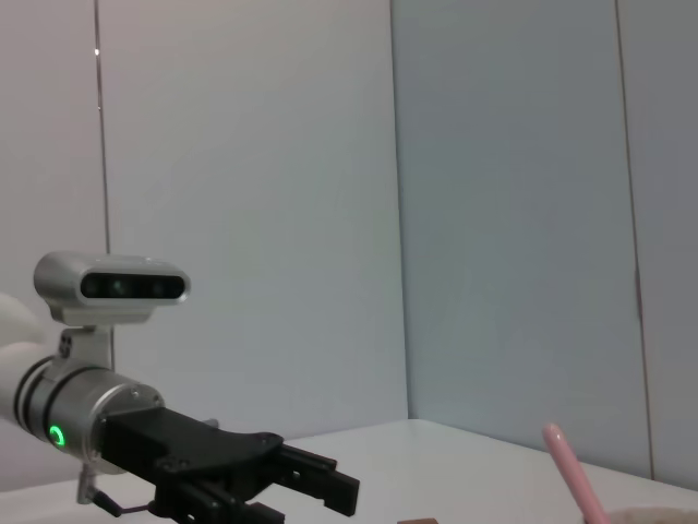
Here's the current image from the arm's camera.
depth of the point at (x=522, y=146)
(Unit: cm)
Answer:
77.2 centimetres
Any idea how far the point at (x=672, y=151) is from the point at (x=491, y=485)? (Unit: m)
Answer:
0.359 metres
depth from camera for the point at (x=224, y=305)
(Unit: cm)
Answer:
83.7 centimetres
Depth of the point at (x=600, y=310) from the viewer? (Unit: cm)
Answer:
69.3 centimetres
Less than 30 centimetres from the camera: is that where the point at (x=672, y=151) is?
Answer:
no
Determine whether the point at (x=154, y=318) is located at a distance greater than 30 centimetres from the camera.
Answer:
yes
